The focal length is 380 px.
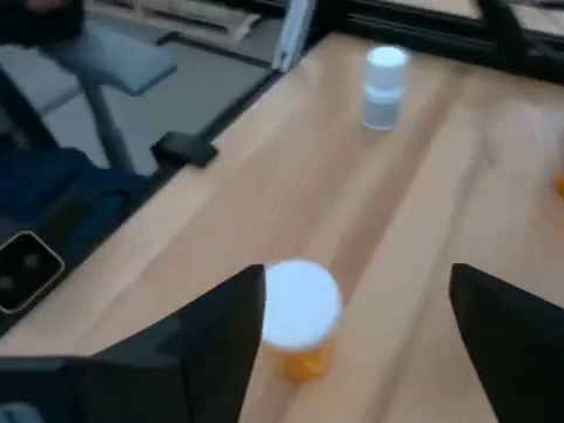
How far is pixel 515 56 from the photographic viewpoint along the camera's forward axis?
381 millimetres

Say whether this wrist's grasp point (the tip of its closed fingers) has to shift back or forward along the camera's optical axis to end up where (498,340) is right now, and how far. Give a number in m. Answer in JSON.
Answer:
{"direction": "back", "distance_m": 0.030}

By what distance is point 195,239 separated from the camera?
29.1 cm

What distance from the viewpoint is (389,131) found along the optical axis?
1.143 feet

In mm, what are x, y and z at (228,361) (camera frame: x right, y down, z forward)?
(-11, 30, 78)

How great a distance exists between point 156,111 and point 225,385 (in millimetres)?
1737

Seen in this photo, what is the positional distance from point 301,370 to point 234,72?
5.925ft

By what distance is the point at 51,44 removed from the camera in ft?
1.864

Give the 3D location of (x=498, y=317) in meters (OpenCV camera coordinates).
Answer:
(0.046, 0.023, 0.077)

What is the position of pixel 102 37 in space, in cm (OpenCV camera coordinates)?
(-26.3, -25.9, 59.3)

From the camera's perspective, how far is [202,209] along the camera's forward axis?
0.309m

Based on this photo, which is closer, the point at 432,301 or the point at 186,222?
the point at 432,301

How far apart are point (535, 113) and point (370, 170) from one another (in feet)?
0.598

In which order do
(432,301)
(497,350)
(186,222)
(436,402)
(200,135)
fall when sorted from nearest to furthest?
(497,350) → (436,402) → (432,301) → (186,222) → (200,135)

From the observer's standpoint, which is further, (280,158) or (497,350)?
(280,158)

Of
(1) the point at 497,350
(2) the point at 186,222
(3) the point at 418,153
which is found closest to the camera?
(1) the point at 497,350

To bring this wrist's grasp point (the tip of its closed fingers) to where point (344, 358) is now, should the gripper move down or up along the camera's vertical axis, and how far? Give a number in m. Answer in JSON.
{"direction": "down", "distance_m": 0.068}

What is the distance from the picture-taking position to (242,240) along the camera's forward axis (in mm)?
286

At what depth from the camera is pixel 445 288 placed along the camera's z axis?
0.243m

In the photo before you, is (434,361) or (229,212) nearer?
(434,361)

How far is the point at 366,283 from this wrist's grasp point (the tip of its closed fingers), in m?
0.151

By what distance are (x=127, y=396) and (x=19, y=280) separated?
0.253 m

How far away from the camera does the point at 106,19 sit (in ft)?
7.895

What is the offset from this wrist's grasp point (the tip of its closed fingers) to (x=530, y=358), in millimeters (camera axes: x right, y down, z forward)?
(25, 9, -41)

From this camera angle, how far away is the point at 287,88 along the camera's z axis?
0.406 metres

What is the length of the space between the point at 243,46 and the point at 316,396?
205.0 cm
